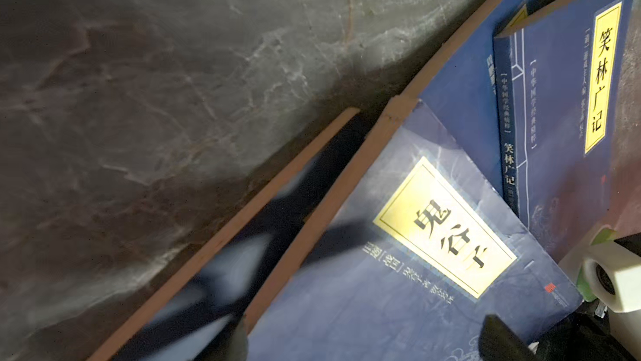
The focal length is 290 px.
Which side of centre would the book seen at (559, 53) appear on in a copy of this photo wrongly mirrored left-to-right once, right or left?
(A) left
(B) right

(A)

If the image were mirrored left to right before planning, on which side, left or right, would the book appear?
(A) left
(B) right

(A)

